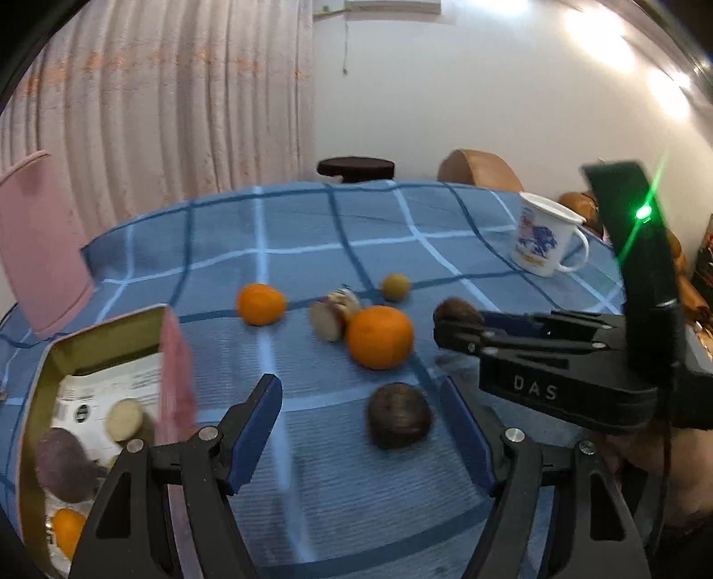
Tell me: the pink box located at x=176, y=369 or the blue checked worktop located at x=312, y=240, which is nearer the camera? The pink box.
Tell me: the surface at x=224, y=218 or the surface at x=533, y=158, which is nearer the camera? The surface at x=224, y=218.
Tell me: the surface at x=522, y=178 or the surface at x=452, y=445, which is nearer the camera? The surface at x=452, y=445.
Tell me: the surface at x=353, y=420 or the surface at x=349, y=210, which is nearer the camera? The surface at x=353, y=420.
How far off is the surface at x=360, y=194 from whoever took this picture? About 384 millimetres.
